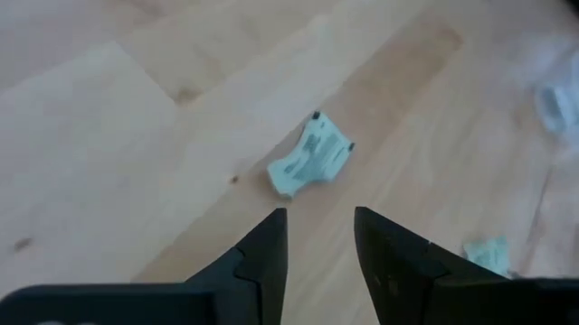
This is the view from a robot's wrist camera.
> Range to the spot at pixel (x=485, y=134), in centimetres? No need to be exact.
It's 25 cm away.
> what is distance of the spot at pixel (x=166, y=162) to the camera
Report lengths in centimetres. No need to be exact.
Close to 14 cm.
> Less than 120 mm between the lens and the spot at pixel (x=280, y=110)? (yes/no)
no
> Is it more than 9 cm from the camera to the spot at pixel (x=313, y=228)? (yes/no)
yes
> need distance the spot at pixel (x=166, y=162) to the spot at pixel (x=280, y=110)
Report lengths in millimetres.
Around 69 mm, point to point.
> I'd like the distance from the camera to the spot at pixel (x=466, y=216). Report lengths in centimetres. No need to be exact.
Approximately 21 cm.
